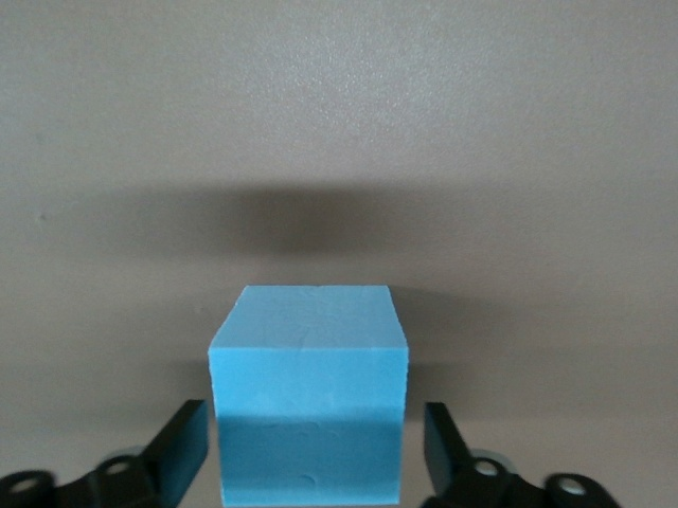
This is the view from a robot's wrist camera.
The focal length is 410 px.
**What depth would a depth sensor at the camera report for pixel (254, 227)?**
165 millimetres

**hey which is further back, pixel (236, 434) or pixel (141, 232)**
Pixel (141, 232)

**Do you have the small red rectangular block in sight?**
Nope

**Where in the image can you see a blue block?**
(307, 396)

